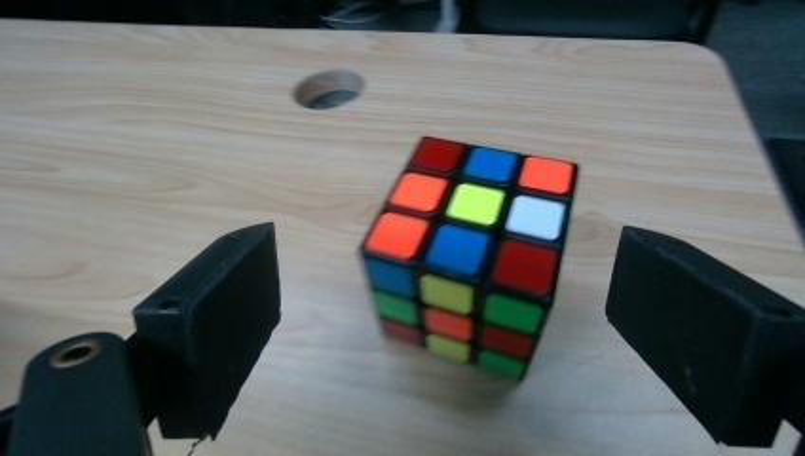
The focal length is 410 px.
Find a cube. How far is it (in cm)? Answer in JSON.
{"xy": [469, 257], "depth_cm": 11.4}
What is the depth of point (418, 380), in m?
0.149
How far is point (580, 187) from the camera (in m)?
0.203
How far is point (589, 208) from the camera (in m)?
0.194
